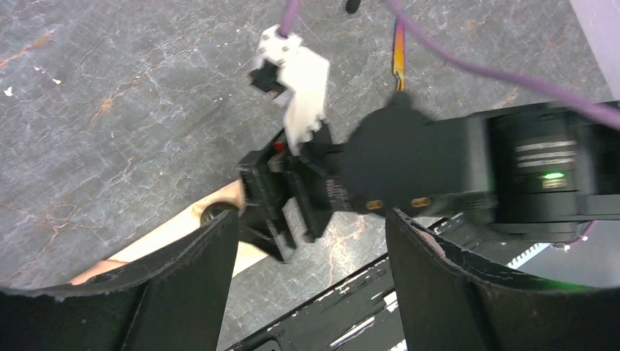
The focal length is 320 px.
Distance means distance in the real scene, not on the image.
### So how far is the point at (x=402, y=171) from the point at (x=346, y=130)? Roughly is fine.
The distance is about 31 cm.

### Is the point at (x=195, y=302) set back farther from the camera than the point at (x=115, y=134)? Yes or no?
No.

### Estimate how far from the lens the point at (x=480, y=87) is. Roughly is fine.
Roughly 54 cm.

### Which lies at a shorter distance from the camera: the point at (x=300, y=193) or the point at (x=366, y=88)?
The nearer one is the point at (x=300, y=193).

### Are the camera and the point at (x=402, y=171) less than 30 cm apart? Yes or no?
Yes.

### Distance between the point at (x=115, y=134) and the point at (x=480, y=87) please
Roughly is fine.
Around 56 cm.

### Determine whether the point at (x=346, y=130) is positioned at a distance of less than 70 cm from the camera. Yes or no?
Yes.

